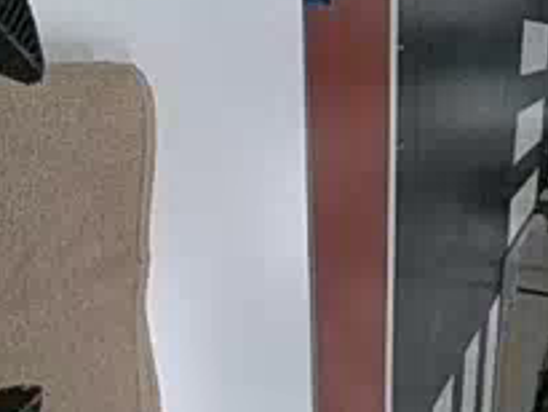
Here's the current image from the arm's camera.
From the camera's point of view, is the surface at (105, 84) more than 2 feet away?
Nope
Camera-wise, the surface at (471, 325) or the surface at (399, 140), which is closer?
The surface at (399, 140)
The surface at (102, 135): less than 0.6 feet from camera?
Nope
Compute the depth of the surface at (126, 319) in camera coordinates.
1.2 feet
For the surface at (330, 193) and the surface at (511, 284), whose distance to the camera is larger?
The surface at (511, 284)
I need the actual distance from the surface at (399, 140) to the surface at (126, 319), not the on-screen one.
9.6 feet
